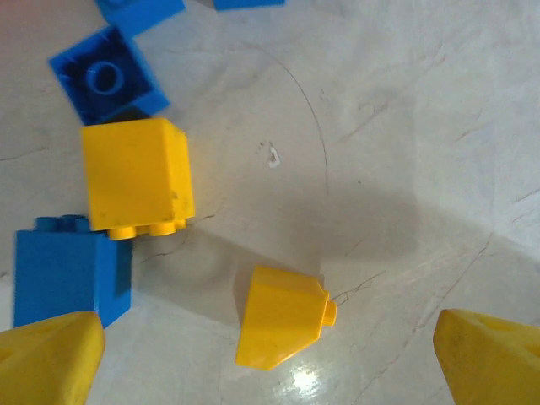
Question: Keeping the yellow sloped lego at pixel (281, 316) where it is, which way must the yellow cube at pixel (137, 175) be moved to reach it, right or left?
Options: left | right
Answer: right

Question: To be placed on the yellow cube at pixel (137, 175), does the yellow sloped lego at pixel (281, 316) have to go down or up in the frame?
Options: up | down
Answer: up

